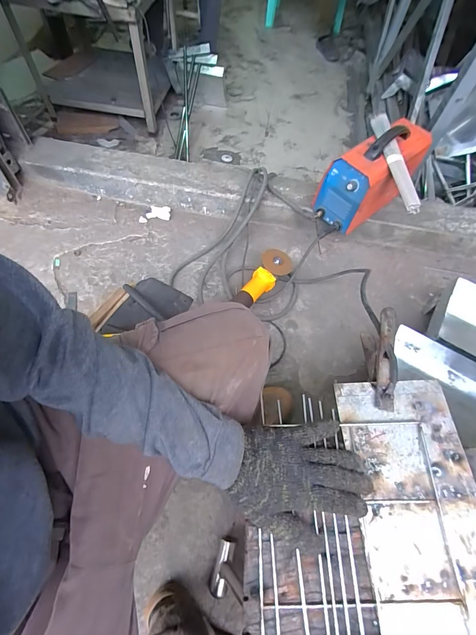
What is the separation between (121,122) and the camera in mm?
1752

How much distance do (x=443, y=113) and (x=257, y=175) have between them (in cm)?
65.3

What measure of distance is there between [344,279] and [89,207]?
0.935m

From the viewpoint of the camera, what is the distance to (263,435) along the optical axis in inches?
14.66

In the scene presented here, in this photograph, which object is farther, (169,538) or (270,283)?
(270,283)

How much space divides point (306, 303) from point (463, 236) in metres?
0.564

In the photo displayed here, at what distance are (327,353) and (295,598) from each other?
2.071ft

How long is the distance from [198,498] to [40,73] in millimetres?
2177

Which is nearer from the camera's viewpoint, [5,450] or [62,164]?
[5,450]

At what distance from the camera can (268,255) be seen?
0.964 m

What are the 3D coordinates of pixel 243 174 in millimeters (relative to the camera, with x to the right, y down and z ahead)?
(18, -494, 1059)

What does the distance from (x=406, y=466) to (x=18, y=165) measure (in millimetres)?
1355

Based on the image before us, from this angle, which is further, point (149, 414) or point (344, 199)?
point (344, 199)

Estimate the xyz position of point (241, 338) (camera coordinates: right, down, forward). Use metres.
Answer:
(0.004, 0.026, 0.390)

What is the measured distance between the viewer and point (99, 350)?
30.7 centimetres

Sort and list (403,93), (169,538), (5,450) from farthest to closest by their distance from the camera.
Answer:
1. (403,93)
2. (169,538)
3. (5,450)

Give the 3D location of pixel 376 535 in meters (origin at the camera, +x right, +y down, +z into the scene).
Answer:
(0.167, 0.263, 0.369)

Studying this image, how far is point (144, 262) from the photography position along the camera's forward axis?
3.385ft

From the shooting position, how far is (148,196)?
108.4 centimetres

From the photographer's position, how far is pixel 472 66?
0.906 meters

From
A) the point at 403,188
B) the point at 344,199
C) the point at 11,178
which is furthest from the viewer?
the point at 11,178

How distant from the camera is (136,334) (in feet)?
1.345

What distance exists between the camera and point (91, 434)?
0.328 m
